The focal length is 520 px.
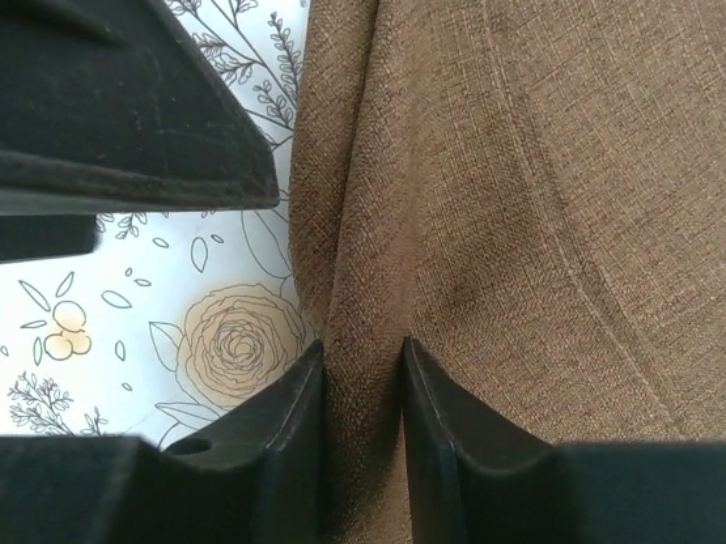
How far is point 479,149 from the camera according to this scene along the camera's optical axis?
144mm

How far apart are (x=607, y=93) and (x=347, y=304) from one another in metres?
0.10

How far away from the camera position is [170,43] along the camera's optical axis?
79 millimetres

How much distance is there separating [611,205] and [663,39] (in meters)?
0.05

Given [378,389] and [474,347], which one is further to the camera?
[474,347]

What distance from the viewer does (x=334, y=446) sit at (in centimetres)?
12.6

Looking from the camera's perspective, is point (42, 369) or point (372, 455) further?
point (42, 369)

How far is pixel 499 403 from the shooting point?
0.500 ft

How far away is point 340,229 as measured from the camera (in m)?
0.13

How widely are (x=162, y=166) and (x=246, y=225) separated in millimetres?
74

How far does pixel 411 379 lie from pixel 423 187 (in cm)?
5.6

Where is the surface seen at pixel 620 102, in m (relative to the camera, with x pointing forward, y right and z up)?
(0.145, 0.073, 0.048)

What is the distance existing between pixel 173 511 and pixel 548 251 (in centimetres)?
12.9

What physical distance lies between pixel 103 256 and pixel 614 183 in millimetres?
149

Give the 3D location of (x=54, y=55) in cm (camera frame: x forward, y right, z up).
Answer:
(6.4, -3.8, 2.7)

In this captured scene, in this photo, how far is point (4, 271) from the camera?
147 mm

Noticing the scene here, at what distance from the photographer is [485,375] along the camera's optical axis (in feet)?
0.50

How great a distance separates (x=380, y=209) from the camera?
0.13m

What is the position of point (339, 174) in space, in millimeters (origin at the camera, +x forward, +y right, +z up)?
(134, -6, 25)

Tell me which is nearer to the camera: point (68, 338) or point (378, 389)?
point (378, 389)

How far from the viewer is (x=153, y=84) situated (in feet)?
0.25
